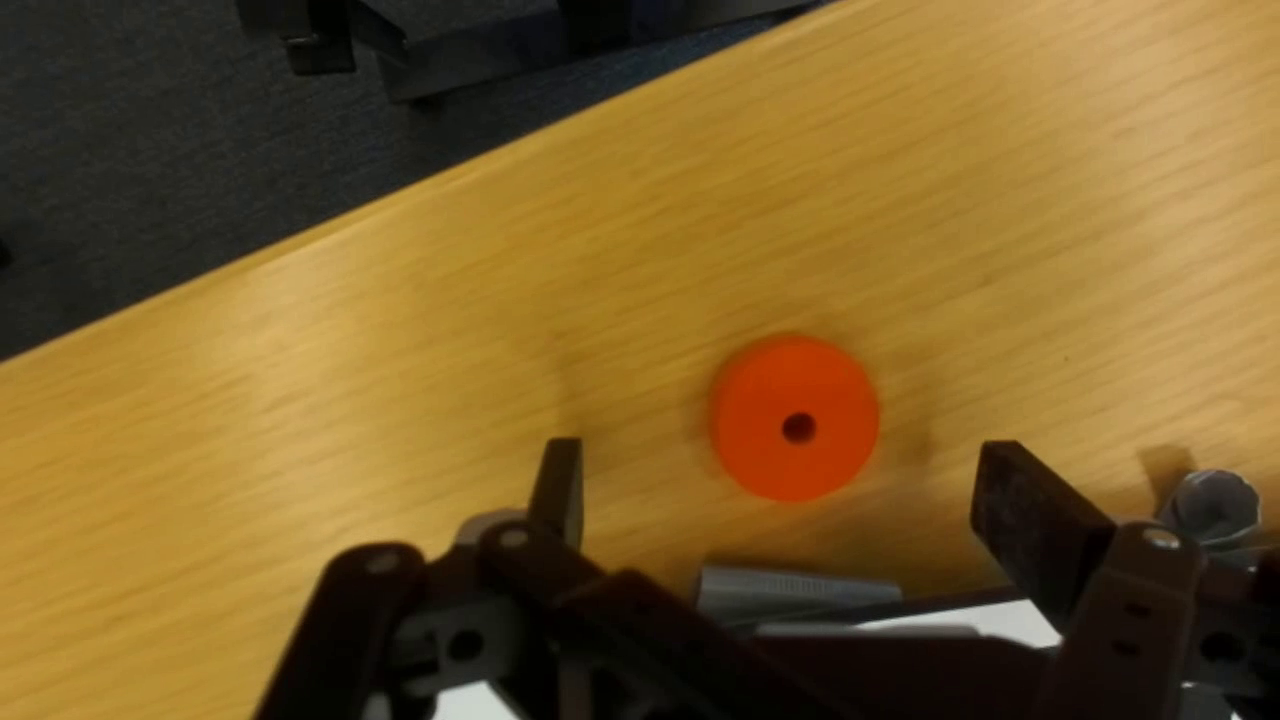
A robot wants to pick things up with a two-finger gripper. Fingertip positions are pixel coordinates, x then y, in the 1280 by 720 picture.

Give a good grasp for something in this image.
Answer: [[677, 483], [903, 341]]

